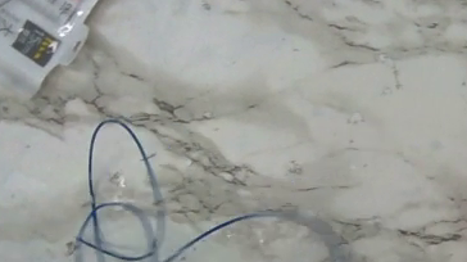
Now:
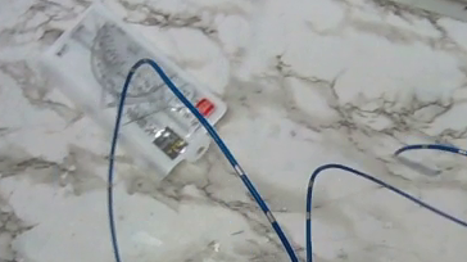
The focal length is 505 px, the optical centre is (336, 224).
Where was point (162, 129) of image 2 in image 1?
[21, 24]
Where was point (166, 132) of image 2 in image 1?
[27, 29]
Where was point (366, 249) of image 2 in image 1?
[328, 157]
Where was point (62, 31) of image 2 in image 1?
out of view
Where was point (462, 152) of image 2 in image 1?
out of view
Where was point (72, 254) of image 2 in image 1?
out of view
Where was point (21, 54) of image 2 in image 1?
out of view
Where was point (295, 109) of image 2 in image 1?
out of view
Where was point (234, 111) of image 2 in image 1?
out of view
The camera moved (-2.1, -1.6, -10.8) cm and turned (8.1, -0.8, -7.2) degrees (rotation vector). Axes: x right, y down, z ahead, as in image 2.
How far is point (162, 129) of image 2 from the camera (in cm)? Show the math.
Match in image 1: (21, 24)
Lens distortion: too large to triangulate
Depth ≈ 40.9 cm
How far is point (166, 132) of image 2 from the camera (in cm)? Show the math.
Match in image 1: (27, 29)
Lens distortion: too large to triangulate
Depth ≈ 40.8 cm
